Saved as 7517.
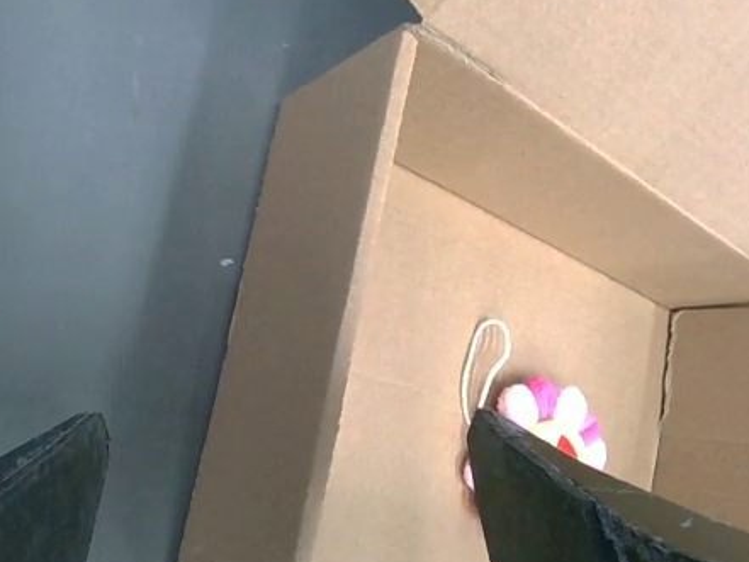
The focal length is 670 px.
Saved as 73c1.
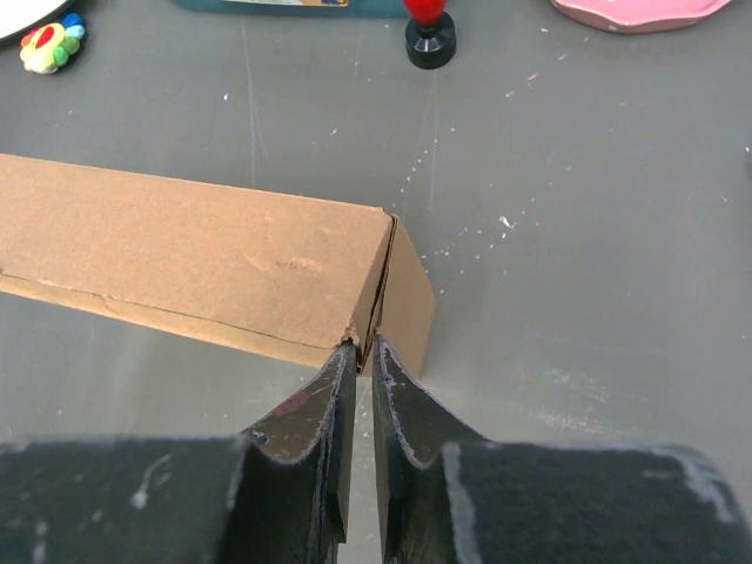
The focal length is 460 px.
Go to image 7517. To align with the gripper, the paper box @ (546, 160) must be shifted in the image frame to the left.
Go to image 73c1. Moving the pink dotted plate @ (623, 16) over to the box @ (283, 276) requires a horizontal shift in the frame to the left.
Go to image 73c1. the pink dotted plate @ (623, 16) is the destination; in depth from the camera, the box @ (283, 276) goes farther
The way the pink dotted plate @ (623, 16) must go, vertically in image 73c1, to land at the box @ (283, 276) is down.
